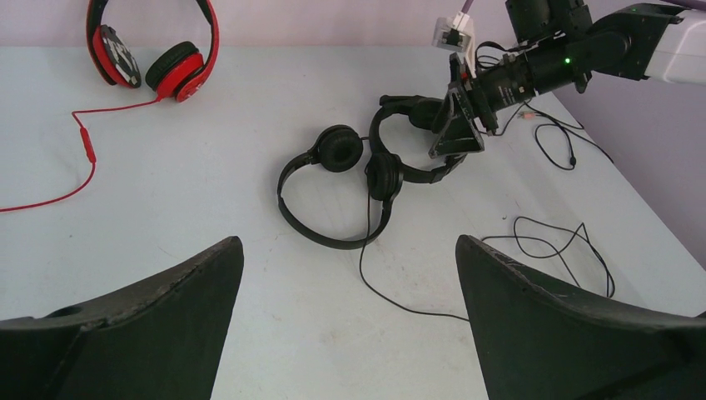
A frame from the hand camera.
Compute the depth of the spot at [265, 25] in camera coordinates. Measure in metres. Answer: 0.651 metres
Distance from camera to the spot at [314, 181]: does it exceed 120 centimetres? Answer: nope
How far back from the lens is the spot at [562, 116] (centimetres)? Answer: 81.8 centimetres
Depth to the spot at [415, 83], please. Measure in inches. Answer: 28.9 inches
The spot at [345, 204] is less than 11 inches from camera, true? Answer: nope
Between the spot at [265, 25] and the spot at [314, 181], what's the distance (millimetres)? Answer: 330 millimetres
